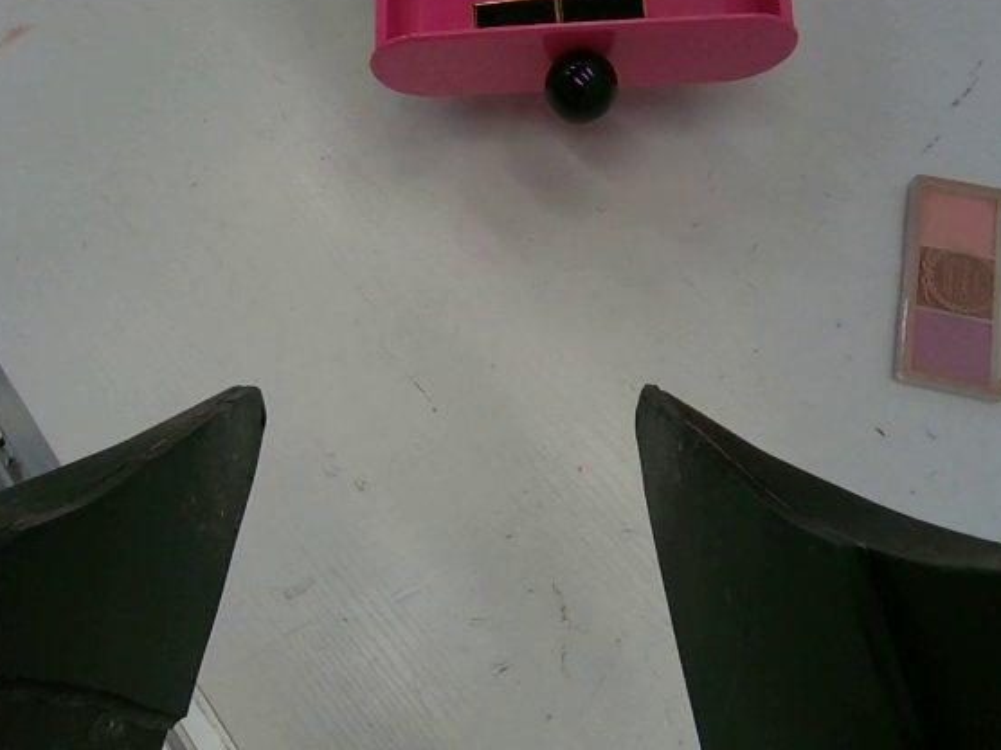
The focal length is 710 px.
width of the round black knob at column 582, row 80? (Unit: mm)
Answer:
29 millimeters wide.
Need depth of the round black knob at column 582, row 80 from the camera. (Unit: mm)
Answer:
The round black knob at column 582, row 80 sits about 287 millimeters away.
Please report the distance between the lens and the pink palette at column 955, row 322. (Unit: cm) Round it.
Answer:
Depth: 32 centimeters.
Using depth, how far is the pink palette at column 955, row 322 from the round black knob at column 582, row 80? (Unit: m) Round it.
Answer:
Looks like 0.20 meters.
